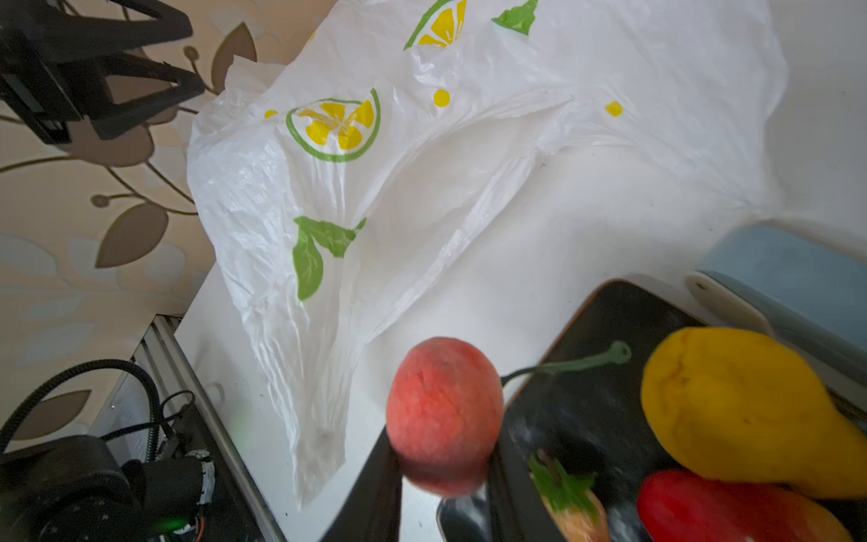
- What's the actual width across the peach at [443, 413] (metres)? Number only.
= 0.029
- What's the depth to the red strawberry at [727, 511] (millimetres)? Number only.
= 131
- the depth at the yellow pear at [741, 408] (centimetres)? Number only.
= 12.1
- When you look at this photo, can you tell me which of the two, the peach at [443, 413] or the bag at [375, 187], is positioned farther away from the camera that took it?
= bag
